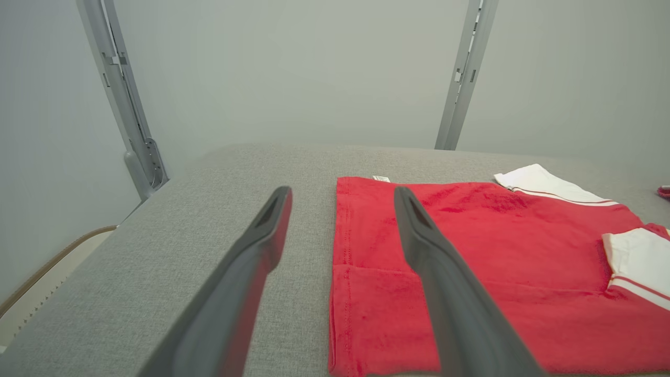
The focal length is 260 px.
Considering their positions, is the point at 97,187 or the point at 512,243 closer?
the point at 512,243

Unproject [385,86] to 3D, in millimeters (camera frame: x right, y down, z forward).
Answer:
(153, -281, 758)

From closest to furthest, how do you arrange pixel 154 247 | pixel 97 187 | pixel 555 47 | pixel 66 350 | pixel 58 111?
pixel 66 350 < pixel 154 247 < pixel 58 111 < pixel 97 187 < pixel 555 47

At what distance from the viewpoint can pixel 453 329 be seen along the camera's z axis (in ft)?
0.19

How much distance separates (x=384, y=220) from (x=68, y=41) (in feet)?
2.58

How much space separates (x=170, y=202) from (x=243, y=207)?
11.4 cm

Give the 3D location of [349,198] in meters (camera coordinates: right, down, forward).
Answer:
(0.020, 0.023, 0.327)

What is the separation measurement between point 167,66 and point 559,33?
1.12m

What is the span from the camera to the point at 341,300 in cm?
22.1

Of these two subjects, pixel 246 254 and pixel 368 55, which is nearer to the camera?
pixel 246 254

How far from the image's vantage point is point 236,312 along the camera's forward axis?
61 mm

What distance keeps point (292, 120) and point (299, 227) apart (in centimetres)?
57.8

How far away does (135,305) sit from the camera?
0.735 ft

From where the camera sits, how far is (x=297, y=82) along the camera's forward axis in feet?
2.50

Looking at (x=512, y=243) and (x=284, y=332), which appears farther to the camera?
(x=512, y=243)

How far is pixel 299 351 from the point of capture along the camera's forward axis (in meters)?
0.20

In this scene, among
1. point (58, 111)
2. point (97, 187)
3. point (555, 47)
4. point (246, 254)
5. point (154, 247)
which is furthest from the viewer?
point (555, 47)

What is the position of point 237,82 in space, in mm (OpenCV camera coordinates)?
(-291, -296, 765)

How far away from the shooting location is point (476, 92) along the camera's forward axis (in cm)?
75.6

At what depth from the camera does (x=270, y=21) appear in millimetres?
681

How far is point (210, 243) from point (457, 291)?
0.28 m

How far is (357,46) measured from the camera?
0.71m

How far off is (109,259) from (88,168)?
19.53 inches
